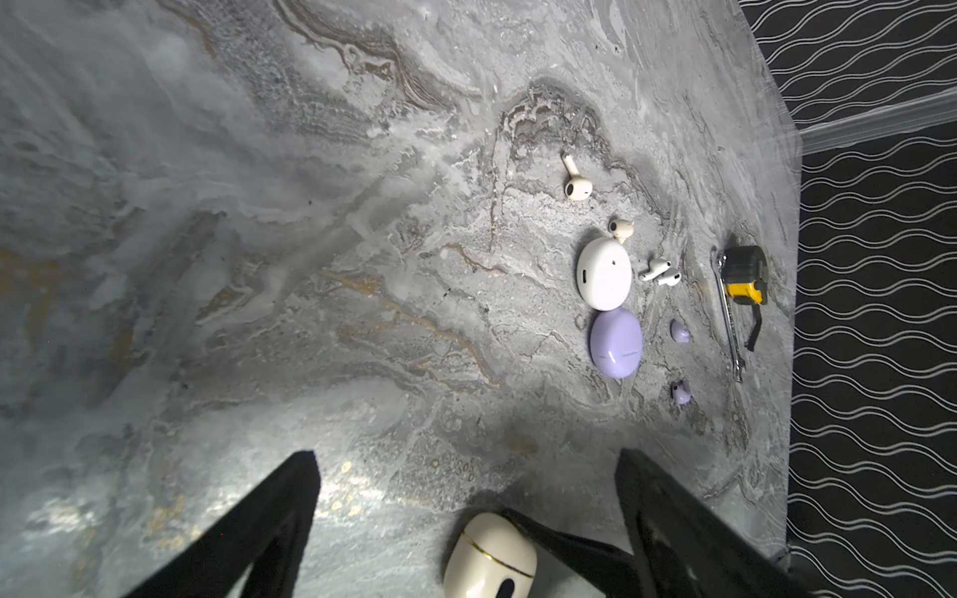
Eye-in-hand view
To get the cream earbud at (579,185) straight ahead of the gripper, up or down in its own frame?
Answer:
up
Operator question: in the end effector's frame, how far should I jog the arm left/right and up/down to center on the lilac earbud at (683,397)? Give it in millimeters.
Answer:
right: 208, down: 151
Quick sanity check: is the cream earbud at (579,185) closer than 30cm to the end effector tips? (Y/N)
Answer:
Y
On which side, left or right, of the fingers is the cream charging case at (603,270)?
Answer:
right
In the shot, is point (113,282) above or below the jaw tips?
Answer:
above
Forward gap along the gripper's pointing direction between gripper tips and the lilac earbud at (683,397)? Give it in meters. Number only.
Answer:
0.176
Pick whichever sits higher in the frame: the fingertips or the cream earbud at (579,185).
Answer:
the cream earbud at (579,185)
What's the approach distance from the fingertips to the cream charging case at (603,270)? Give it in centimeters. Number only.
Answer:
14.5
